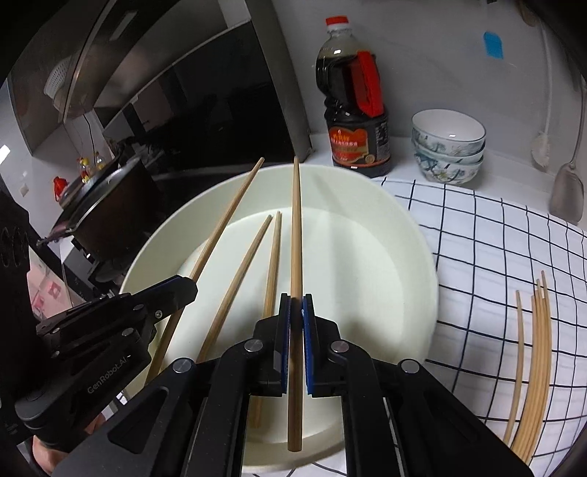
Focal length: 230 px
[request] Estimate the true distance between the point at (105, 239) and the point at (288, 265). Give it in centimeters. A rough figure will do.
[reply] 28 cm
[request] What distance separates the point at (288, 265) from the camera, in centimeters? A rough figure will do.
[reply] 23 cm
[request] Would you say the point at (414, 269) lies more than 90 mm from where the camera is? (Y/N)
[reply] Y
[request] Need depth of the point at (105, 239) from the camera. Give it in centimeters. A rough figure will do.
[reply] 25 cm
